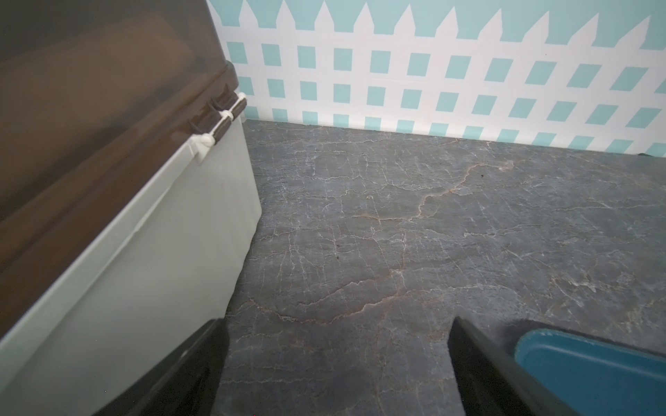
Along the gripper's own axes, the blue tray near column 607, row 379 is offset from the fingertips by 18.7 centimeters right, 8.8 centimeters down and 2.9 centimeters forward.
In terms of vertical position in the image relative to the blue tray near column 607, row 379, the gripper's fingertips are further up.
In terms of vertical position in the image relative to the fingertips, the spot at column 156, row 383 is further down.
